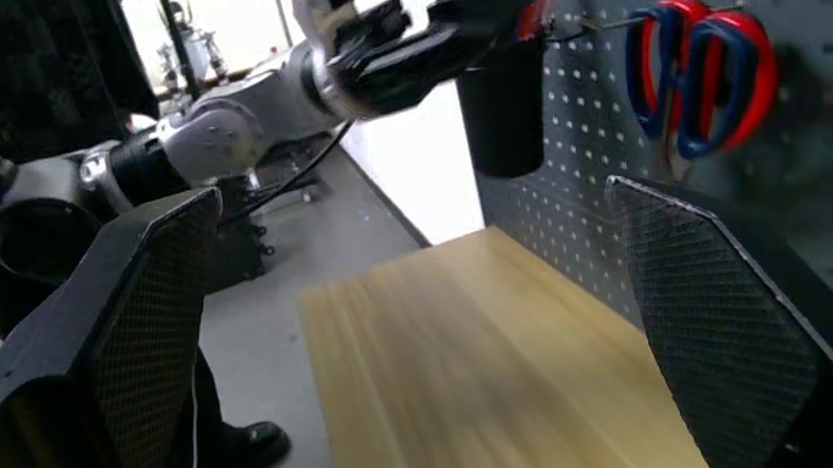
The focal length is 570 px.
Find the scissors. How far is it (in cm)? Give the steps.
Position in the image: (686, 110)
Endpoints: (665, 1), (736, 146)
Span in the image = √((736 - 665)² + (146 - 1)²) = 161 px
True span ≈ 8.6 cm
Distance = focal length × true span / span in the image = 570 × 8.6 / 161 = 30.4 cm
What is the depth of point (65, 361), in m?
0.06
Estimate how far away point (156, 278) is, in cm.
7.3
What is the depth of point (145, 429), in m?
0.07
